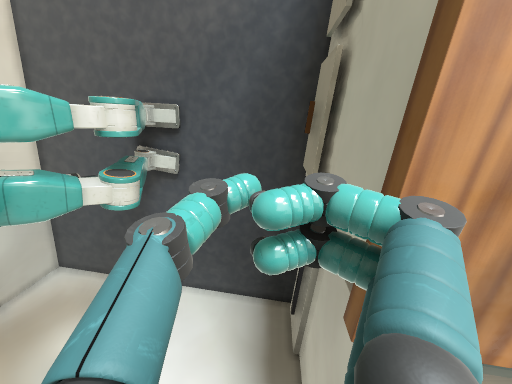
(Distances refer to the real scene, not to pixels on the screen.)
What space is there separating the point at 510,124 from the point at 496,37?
75 millimetres

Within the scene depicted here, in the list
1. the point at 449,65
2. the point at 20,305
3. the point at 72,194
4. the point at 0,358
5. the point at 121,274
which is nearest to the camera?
the point at 121,274

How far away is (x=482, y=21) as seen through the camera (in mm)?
187

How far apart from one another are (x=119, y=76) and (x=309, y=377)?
53.66 inches

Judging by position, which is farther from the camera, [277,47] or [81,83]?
[81,83]

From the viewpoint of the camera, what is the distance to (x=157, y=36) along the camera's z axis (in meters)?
0.93

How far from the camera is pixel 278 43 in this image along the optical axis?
0.90 m

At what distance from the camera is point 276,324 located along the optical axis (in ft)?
3.71

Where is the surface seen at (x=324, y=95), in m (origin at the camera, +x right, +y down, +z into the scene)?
(0.196, -0.276, 0.667)

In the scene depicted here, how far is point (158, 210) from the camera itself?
1.17 metres

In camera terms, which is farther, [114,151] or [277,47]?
[114,151]

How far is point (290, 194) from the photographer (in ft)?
0.27

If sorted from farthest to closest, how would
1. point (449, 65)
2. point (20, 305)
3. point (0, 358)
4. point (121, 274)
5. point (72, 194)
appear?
point (20, 305)
point (0, 358)
point (72, 194)
point (449, 65)
point (121, 274)

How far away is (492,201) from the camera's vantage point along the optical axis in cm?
23.0

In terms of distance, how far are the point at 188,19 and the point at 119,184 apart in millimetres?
707

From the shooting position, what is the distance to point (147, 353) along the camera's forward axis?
0.167 feet

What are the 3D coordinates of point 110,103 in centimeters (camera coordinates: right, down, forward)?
(-35.6, -21.6, 57.0)

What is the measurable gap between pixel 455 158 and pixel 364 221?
21.4 cm

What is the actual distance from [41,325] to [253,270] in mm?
943

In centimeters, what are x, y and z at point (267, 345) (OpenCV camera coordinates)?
(5.0, 67.4, 102.3)

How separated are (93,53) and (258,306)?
1387 millimetres

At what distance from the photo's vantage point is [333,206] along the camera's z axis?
83 millimetres

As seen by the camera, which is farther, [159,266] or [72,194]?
[72,194]
